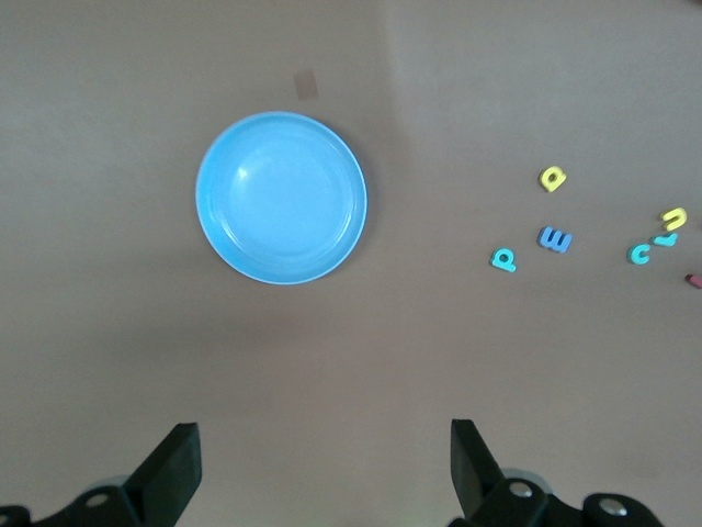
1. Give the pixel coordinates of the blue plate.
(280, 199)
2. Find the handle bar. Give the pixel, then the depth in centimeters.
This photo doesn't show any handle bar.
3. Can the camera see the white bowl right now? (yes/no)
No.
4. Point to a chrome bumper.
I can't see the chrome bumper here.
